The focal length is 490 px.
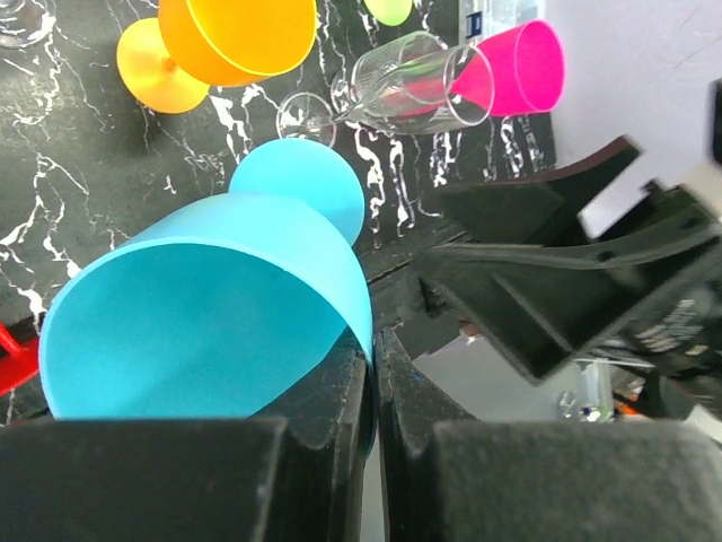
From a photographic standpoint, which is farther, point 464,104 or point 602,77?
point 602,77

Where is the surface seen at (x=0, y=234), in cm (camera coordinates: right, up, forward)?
(-25.7, 2.6, 35.4)

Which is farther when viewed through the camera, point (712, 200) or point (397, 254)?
point (397, 254)

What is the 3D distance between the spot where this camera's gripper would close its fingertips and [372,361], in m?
0.03

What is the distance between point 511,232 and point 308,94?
28.5 cm

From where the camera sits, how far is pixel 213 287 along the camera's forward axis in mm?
170

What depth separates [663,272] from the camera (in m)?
0.19

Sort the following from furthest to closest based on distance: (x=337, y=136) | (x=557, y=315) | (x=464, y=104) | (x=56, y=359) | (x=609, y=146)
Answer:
(x=337, y=136) > (x=464, y=104) > (x=609, y=146) > (x=557, y=315) > (x=56, y=359)

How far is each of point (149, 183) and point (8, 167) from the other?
3.75 inches

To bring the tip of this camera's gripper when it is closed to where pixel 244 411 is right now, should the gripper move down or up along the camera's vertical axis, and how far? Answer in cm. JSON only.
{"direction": "down", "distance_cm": 2.6}

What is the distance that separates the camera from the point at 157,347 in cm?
15.2

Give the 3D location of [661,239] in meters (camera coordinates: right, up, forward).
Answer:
(0.117, 0.012, 0.185)

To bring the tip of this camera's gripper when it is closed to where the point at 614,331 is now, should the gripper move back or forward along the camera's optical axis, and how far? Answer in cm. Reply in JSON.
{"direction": "forward", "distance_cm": 5.0}

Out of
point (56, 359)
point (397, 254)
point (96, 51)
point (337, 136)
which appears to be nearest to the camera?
point (56, 359)

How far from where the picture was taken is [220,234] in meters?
0.11

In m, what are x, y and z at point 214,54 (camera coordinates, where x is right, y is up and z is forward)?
(-0.081, 0.120, 0.273)

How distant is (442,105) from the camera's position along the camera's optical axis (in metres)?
0.33

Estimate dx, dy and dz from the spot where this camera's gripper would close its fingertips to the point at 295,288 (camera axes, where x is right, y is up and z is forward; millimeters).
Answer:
(-27, 13, 30)

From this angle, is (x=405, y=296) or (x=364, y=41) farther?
(x=405, y=296)

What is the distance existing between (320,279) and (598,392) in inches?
38.69

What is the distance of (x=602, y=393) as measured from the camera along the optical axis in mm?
951

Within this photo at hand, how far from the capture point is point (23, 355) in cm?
33.0

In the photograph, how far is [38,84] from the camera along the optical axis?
1.179ft

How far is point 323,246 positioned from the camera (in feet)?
0.43

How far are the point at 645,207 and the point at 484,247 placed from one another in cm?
10.6

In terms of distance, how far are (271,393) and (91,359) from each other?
0.186 ft

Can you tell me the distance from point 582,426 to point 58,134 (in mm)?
429
